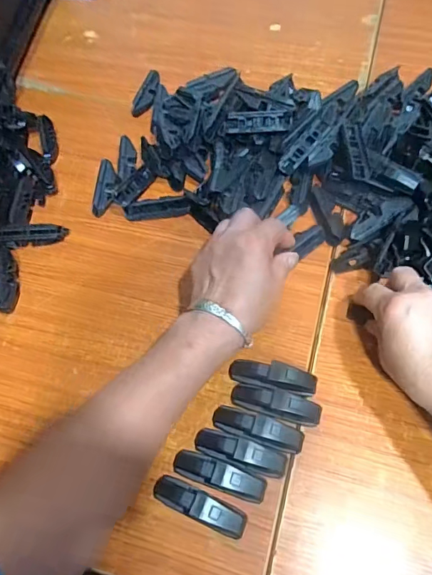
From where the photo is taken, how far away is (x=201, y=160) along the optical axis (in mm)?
514

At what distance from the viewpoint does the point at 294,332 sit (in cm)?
42.4

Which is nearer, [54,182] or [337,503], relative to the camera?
[337,503]

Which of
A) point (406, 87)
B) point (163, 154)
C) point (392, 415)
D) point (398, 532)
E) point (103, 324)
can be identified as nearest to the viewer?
point (398, 532)

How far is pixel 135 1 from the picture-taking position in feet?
2.38

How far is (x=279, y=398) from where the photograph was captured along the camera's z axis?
1.208ft

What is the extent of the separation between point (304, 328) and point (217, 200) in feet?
0.53

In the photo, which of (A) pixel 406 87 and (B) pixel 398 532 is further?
(A) pixel 406 87

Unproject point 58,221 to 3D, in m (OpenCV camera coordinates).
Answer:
(-0.180, -0.075, 0.505)

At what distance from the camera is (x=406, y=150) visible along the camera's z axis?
18.65 inches

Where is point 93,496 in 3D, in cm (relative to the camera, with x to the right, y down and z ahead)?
(-7.8, 13.2, 27.8)

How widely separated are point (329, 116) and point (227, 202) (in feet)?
0.55

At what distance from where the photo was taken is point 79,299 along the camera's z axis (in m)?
0.46

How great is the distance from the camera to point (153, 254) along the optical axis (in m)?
0.48

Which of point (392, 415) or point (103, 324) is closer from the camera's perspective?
point (392, 415)

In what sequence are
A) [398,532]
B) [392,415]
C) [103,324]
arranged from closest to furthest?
1. [398,532]
2. [392,415]
3. [103,324]

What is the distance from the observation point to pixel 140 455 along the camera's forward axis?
0.30 m

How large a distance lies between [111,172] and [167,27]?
324 millimetres

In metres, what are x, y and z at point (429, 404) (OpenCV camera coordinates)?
(0.150, 0.082, 0.309)

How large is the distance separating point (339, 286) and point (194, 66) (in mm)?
408

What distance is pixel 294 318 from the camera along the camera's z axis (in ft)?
1.41

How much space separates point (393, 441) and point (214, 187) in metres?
0.29

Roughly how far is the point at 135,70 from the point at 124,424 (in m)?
0.54
